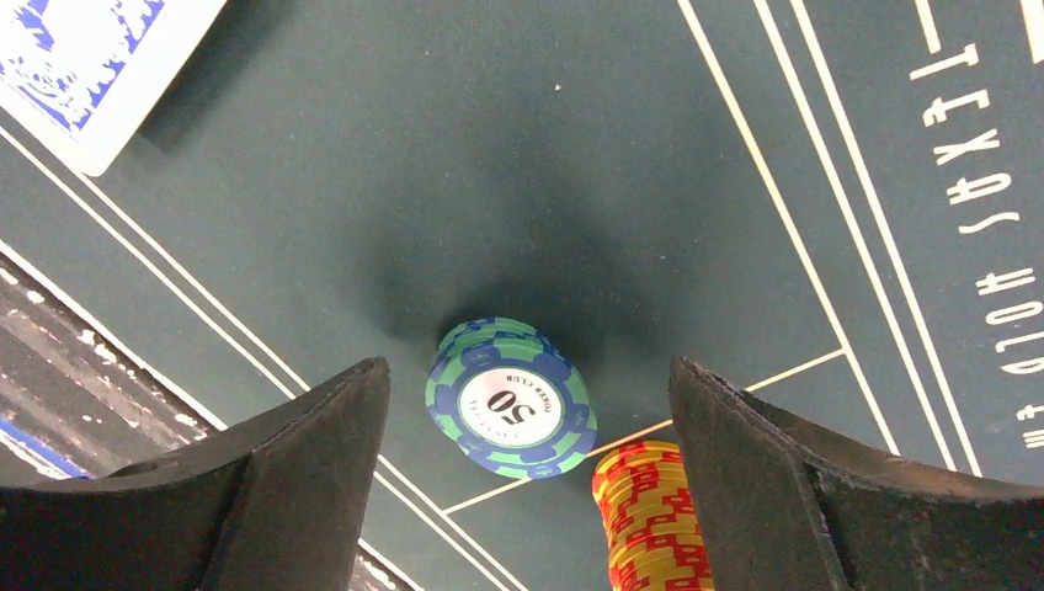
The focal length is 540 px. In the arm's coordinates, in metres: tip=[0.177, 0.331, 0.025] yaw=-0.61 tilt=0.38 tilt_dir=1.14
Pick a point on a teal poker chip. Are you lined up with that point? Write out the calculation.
Teal poker chip: pixel (505, 393)
Spot straight below the gripper: (525, 397)
Error right in the picture ≈ -0.004 m
Error up in the picture ≈ 0.008 m
Picture right, in the arm's axes = (cos(yaw), sin(yaw)) = (cos(-0.61), sin(-0.61)) = (0.820, -0.573)
Picture up, in the arm's axes = (-sin(yaw), cos(yaw)) = (0.573, 0.820)
Move = error right × picture right + error up × picture up = -0.004 × (0.820, -0.573) + 0.008 × (0.573, 0.820) = (0.001, 0.009) m
New position = tip + move = (0.177, 0.331) + (0.001, 0.009) = (0.178, 0.340) m
Distance to move = √(0.001² + 0.009²) = 0.009 m
Lined up (within 0.02 m)? 0.009 < 0.02, so yes
